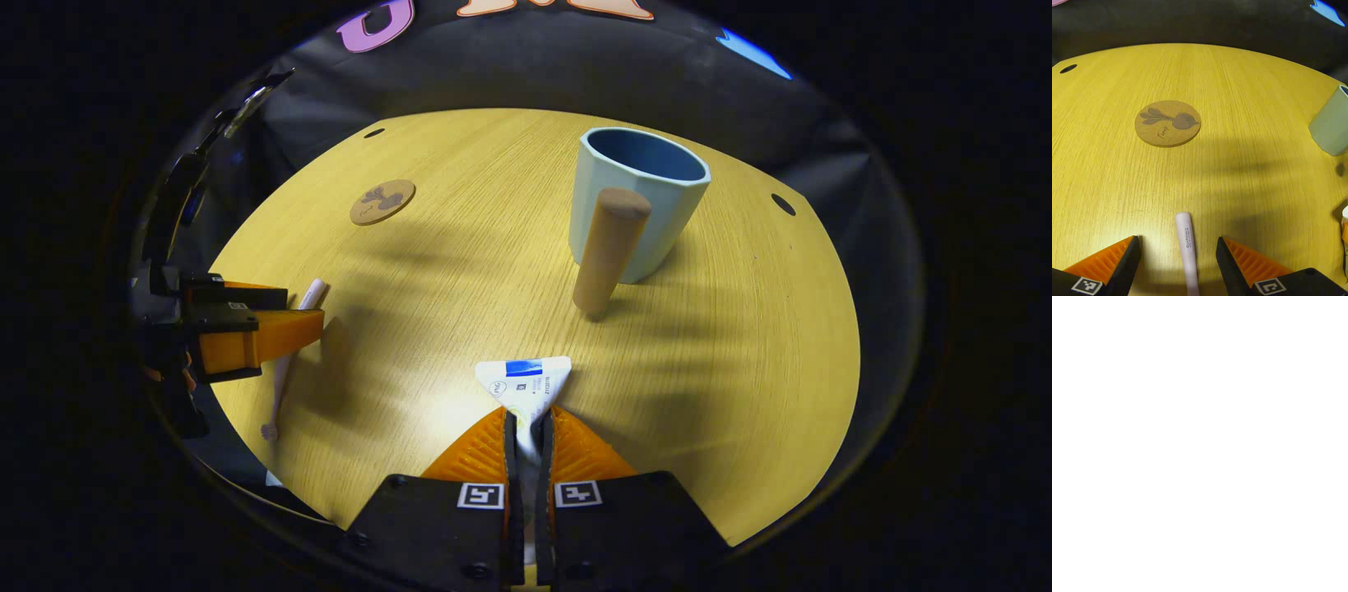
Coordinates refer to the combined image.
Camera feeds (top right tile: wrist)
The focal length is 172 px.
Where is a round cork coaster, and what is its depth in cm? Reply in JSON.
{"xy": [1167, 122], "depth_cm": 21.1}
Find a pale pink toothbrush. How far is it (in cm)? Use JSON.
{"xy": [1189, 256], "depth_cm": 13.6}
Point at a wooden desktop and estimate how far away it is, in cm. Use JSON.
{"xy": [1059, 181], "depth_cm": 18.0}
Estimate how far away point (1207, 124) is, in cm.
21.3
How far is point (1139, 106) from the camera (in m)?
0.232
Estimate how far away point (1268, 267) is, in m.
0.085
